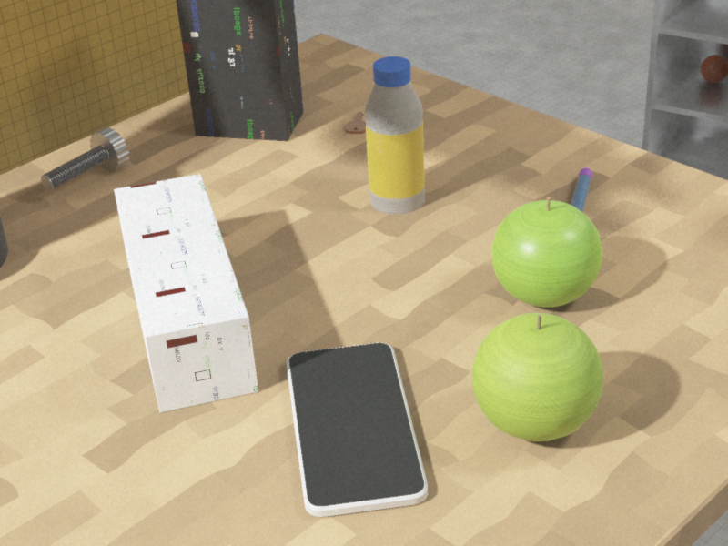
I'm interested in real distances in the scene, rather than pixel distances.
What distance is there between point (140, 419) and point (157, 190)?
7.99 inches

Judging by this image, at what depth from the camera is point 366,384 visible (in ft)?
2.755

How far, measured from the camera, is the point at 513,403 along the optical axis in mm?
756

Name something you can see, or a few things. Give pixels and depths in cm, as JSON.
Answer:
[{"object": "box", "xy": [186, 294], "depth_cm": 83.9}, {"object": "bottle", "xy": [395, 139], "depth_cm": 99.5}]

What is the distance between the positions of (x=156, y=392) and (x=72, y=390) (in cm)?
7.3

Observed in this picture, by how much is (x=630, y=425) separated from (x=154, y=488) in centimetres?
30.7

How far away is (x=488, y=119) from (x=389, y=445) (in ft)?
1.532

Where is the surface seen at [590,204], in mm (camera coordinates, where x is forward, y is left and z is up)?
(1032, -188, 57)

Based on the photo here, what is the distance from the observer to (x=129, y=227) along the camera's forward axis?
2.998ft

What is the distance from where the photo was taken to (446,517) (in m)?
0.745

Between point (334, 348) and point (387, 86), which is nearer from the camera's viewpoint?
point (334, 348)

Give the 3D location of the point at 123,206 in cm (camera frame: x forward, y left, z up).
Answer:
(94.1, 18.2, 5.1)

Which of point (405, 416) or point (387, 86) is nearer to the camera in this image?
point (405, 416)

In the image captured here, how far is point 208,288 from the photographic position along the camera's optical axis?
84.4cm

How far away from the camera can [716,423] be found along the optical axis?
80.1 centimetres

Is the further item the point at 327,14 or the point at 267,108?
the point at 327,14

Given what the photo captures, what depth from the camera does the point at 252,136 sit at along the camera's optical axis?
115.6 cm

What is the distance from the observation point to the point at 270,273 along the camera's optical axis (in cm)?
97.2
